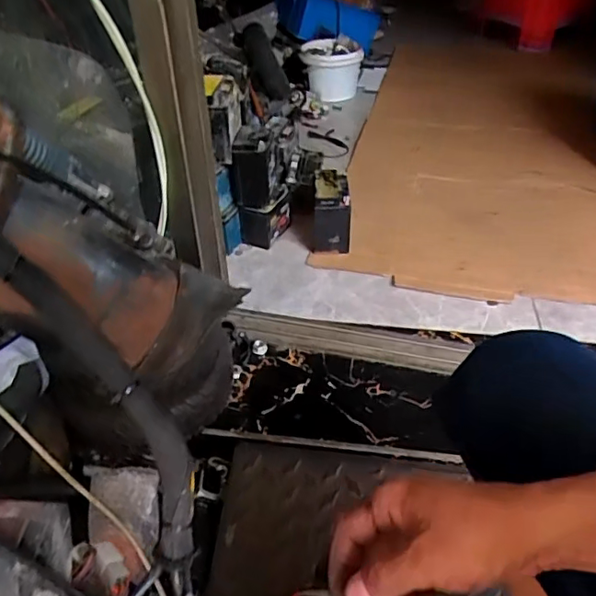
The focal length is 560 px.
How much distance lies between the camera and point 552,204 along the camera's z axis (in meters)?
1.33

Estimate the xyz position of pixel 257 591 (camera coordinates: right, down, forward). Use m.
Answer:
(-0.051, 0.376, 0.719)

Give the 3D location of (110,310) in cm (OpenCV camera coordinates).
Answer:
(-12.8, 0.8, 38.4)

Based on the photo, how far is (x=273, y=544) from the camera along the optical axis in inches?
29.46

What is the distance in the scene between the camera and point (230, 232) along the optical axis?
3.893 ft

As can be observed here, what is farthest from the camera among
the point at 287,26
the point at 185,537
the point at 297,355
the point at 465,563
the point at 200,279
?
the point at 287,26

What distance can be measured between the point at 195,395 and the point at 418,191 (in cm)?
85.6

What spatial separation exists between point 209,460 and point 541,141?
1.32 m

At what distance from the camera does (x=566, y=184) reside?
4.570 ft

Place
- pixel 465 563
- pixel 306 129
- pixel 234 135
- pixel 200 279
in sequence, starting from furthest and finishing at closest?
pixel 306 129, pixel 234 135, pixel 200 279, pixel 465 563

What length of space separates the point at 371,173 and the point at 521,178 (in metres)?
0.38

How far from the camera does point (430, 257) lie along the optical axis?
1147 millimetres

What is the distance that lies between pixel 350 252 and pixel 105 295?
85.3 centimetres

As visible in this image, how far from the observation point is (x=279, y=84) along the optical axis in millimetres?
1815

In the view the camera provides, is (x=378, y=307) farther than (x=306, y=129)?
No

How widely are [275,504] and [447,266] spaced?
607 millimetres

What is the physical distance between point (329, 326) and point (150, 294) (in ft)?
2.10

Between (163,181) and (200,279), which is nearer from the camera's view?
(200,279)

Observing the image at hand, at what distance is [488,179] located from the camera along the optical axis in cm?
142.9

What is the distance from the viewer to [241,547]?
0.74 m

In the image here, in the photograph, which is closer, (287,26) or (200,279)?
(200,279)

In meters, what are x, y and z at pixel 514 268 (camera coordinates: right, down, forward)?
(0.436, -0.060, 1.130)

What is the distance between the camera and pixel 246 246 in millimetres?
1212
